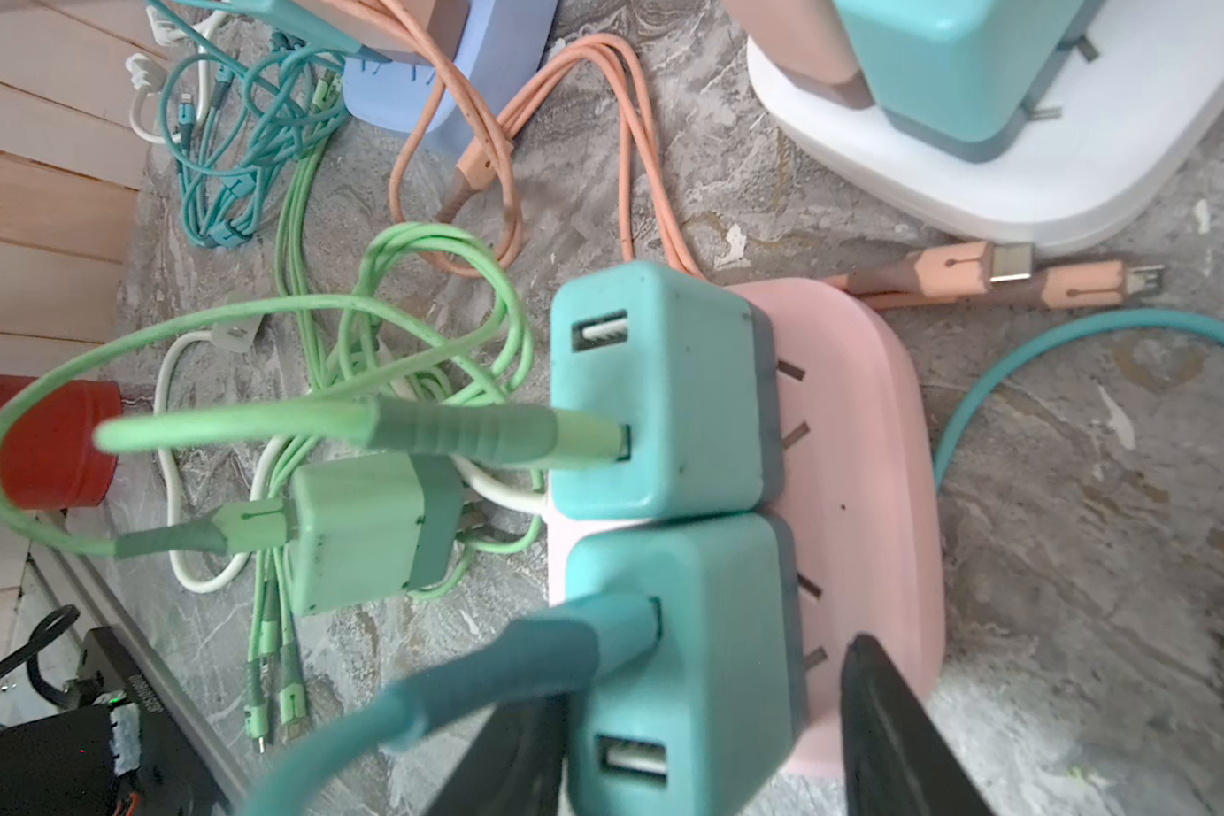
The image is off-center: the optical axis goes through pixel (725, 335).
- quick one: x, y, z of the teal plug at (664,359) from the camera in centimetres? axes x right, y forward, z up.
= (-0.5, 9.4, -0.4)
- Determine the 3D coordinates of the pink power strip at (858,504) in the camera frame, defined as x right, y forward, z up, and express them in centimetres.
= (3.3, 11.7, -3.1)
